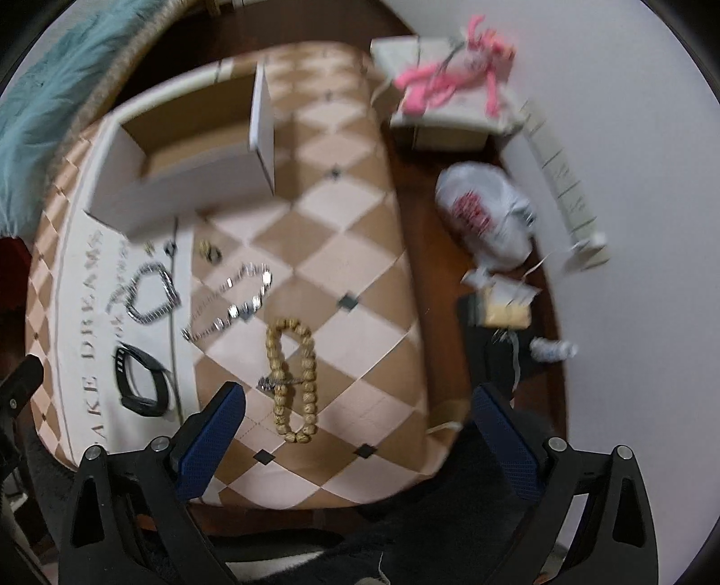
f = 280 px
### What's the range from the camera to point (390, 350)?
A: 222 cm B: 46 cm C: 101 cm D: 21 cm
D

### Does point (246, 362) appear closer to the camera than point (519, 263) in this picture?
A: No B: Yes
B

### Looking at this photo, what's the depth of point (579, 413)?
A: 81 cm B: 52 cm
B

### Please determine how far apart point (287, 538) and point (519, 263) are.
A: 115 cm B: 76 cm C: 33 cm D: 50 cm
B

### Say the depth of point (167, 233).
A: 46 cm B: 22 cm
B

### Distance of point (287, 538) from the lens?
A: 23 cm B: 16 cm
A

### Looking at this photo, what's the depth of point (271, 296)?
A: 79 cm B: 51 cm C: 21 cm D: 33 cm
C

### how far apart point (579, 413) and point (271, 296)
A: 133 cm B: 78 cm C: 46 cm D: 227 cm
B

